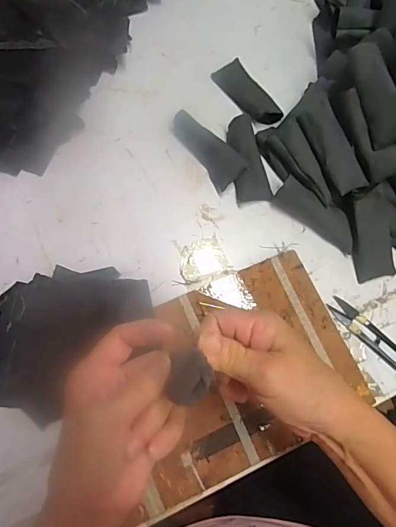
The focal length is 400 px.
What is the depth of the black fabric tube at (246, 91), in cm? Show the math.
Endpoints: (223, 66), (272, 124)
True size ≈ 9.6 cm
Apparent size = √((272 - 223)² + (124 - 66)²) = 76 px
Depth = focal length × true size / apparent size = 400 × 9.6 / 76 = 50.5 cm
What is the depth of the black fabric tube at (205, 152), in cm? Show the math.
Endpoints: (180, 110), (234, 181)
True size ≈ 10.6 cm
Apparent size = √((234 - 180)² + (181 - 110)²) = 89 px
Depth = focal length × true size / apparent size = 400 × 10.6 / 89 = 47.6 cm
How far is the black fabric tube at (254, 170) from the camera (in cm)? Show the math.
Endpoints: (240, 114), (255, 201)
True size ≈ 10.5 cm
Apparent size = √((255 - 240)² + (201 - 114)²) = 88 px
Depth = focal length × true size / apparent size = 400 × 10.5 / 88 = 47.7 cm
